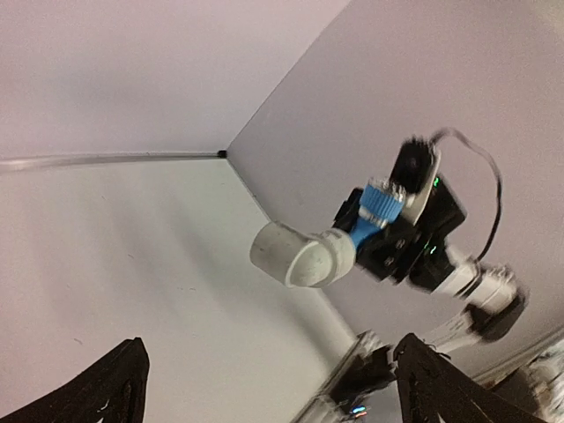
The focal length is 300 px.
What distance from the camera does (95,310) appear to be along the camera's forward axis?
41.9 centimetres

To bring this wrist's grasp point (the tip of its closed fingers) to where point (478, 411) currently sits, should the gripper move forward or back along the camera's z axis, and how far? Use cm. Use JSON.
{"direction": "back", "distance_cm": 4.6}

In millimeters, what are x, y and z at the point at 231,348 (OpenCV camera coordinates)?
(-84, 277, 536)

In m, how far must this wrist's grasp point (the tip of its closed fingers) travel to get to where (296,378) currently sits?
0.575

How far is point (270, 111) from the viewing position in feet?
2.971

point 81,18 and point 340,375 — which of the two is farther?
point 340,375

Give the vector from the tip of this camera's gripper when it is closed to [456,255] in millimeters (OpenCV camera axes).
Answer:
(271, 21, 293)

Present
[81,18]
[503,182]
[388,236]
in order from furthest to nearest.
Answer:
1. [503,182]
2. [81,18]
3. [388,236]

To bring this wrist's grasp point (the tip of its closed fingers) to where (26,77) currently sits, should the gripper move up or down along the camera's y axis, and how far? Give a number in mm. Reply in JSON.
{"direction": "up", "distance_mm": 278}

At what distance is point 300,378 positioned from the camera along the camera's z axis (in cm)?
57.6

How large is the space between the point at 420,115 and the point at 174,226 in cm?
64.3

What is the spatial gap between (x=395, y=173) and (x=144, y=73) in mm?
540

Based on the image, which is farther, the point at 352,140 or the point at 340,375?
the point at 352,140

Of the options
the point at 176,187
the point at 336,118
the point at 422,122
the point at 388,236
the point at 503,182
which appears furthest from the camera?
the point at 336,118

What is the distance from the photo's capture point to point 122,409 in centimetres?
7.5

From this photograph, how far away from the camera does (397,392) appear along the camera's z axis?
69.5 cm

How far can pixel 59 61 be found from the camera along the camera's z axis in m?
0.395

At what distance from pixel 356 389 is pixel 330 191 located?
528mm

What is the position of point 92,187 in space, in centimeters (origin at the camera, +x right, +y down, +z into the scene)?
(-39.2, -4.1, 56.6)

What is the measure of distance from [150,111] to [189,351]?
53.3 cm

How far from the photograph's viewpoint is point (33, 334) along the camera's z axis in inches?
12.67

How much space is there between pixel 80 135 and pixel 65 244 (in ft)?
0.837

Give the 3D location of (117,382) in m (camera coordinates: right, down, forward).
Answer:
(-0.047, 0.053, 0.071)

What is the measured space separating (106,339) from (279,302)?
1.345 feet

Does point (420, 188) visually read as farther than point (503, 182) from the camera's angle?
No

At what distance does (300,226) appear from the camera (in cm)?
90.2

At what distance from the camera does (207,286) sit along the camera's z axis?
601 millimetres
